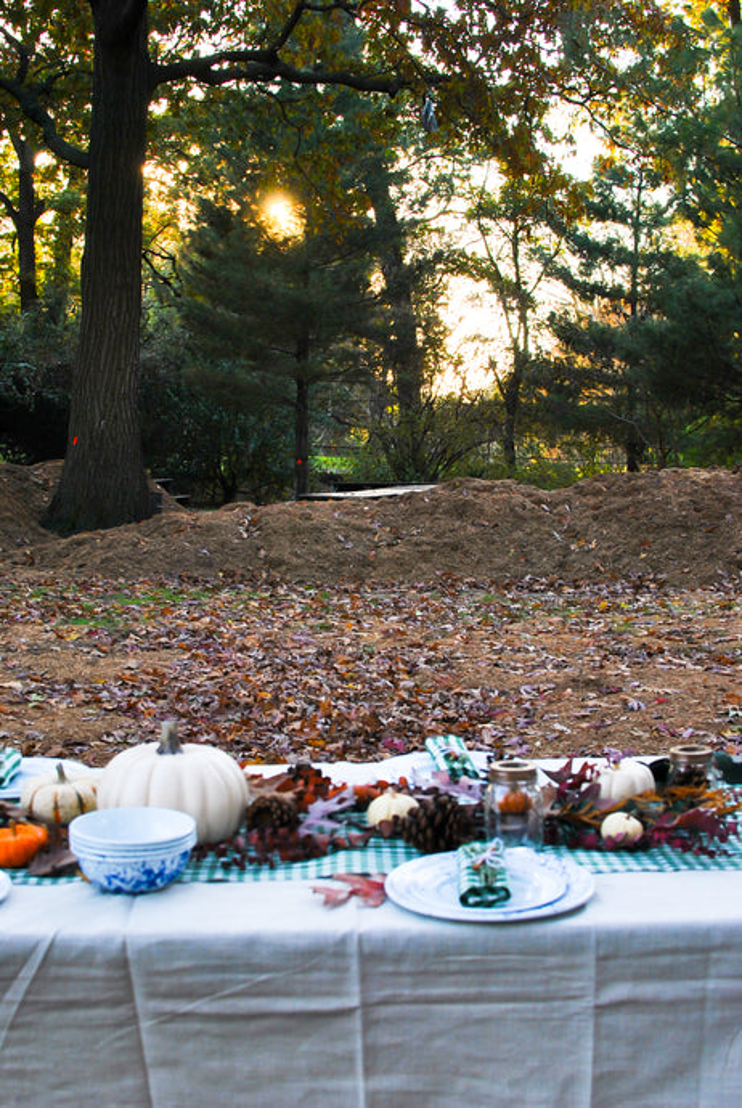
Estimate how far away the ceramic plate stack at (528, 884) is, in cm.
152.8
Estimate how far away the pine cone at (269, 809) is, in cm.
185.5
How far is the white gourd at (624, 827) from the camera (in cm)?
175.7
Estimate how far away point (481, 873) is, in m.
1.50
